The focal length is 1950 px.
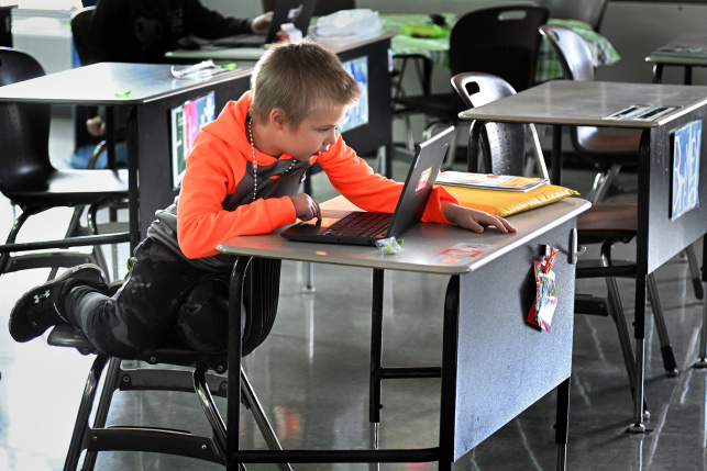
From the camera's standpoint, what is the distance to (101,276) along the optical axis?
161 inches

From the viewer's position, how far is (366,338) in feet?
21.6

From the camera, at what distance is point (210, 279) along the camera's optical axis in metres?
3.77

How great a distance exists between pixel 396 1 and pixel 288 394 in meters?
7.92

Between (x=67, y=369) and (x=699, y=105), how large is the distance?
210 centimetres

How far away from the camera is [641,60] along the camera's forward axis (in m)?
12.1

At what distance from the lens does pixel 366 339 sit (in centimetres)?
656

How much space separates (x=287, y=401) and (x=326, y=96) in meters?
2.29

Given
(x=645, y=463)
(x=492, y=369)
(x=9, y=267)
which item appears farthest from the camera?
(x=9, y=267)

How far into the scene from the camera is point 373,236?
3268mm

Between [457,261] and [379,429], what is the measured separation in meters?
2.20

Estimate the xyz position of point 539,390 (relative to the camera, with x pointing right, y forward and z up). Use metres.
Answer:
(0.38, 3.97, -0.32)

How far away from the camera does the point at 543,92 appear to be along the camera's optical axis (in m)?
6.09

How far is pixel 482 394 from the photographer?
3500mm

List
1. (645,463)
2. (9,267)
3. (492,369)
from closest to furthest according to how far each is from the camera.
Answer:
(492,369) → (645,463) → (9,267)

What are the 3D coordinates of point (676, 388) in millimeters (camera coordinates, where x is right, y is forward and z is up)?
(945, 5687, -447)

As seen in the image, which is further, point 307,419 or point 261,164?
point 307,419

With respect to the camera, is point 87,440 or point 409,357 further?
point 409,357

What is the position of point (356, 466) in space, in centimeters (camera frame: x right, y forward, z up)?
(1, 480, -57)

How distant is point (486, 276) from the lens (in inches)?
135

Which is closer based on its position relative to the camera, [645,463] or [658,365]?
[645,463]

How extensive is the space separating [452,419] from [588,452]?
65.4 inches

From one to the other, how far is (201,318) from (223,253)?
18 centimetres
